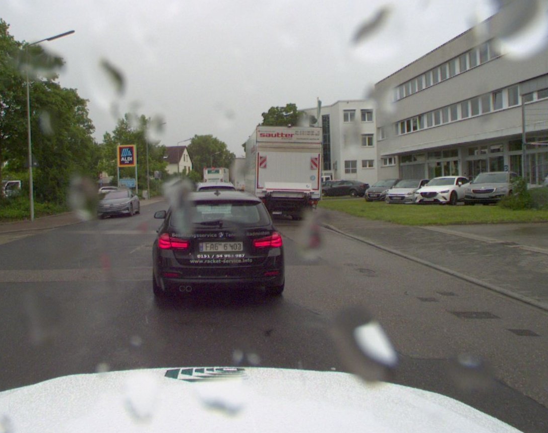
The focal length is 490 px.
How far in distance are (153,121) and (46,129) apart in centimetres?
4111

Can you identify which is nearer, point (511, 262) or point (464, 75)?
point (511, 262)

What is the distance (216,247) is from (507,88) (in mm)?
34971

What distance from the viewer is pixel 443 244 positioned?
41.1 feet

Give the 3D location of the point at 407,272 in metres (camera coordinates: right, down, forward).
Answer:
(2.19, 0.92, 8.94)

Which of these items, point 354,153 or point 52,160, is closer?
point 52,160

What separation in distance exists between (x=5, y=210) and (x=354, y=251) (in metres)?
17.4

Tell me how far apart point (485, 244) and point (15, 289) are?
32.8 feet

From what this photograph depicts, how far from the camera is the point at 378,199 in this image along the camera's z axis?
102ft

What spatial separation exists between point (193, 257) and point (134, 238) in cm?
842

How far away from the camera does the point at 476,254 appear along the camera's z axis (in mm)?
11045

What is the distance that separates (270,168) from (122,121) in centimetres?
5033

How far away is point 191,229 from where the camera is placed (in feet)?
19.1

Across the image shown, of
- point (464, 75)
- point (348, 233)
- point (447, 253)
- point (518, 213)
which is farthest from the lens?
point (464, 75)

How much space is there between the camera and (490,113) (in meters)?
37.2

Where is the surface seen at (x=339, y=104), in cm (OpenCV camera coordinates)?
(891, -1614, 7215)

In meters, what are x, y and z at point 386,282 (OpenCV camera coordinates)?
(1.66, 0.98, 8.04)

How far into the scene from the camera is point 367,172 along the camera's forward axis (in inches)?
2887

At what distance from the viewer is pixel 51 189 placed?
89.4ft

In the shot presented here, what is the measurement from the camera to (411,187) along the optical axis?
1138 inches

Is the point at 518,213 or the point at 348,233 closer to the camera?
the point at 348,233

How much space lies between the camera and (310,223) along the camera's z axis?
788 inches

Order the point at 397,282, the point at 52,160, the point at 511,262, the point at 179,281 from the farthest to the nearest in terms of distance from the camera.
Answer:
the point at 52,160
the point at 511,262
the point at 397,282
the point at 179,281
